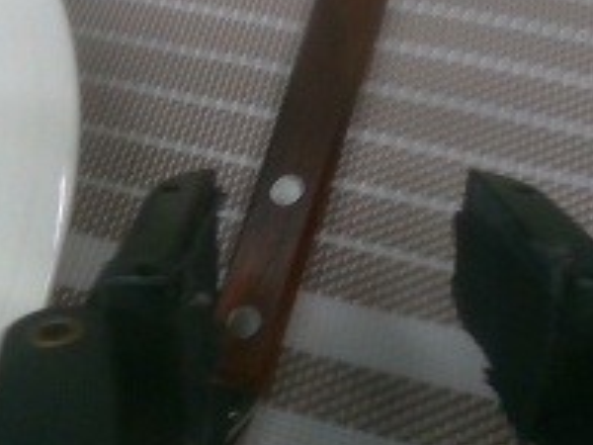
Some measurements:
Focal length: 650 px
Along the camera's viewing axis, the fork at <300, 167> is 0.130 meters out.
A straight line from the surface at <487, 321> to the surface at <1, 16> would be 0.100 meters long.
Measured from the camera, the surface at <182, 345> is 0.075 meters away.
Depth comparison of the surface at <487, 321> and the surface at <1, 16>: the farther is the surface at <1, 16>.
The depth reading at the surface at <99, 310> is 0.072 meters.
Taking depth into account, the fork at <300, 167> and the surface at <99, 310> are 0.066 meters apart.
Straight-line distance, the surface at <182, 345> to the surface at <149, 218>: 0.019 meters.
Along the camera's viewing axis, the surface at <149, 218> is 0.085 meters out.
